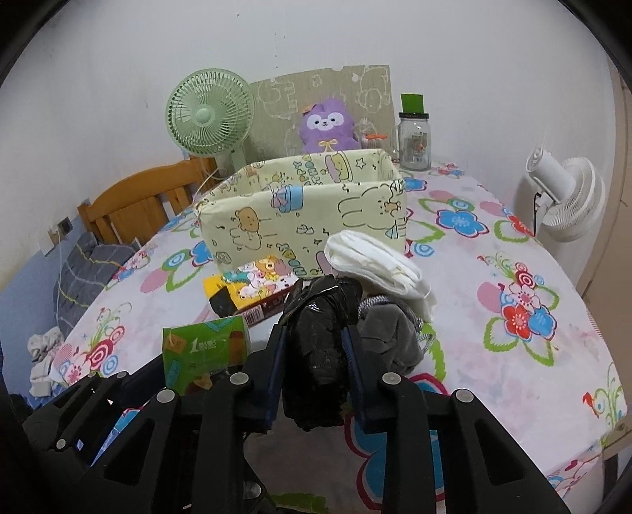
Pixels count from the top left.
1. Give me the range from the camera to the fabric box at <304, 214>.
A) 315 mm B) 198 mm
B)
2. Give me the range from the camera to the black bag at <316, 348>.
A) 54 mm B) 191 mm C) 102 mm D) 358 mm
C)
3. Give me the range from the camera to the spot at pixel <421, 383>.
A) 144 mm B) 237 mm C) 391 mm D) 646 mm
A)
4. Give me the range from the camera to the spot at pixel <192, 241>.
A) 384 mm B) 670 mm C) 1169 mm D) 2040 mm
A)
